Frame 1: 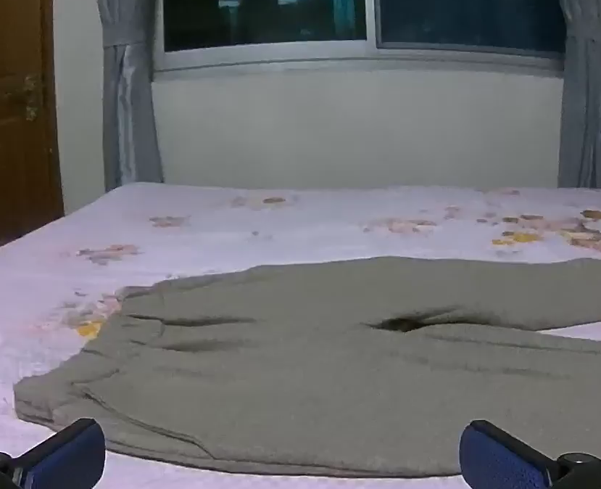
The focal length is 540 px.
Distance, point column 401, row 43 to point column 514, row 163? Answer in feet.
2.0 ft

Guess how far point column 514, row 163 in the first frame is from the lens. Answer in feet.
6.1 ft

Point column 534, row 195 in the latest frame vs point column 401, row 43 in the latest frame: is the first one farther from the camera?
nope

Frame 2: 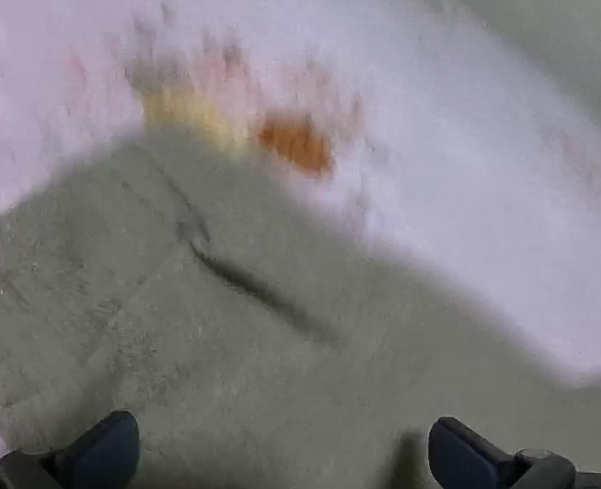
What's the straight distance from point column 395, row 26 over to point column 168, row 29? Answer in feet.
1.2 ft

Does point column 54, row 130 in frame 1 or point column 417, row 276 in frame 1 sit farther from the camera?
point column 54, row 130 in frame 1

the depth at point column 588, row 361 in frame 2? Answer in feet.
1.0 ft

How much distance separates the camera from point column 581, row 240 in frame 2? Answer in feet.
1.5 ft

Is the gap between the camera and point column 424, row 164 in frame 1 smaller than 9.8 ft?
yep

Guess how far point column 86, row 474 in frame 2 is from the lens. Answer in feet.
0.3 ft

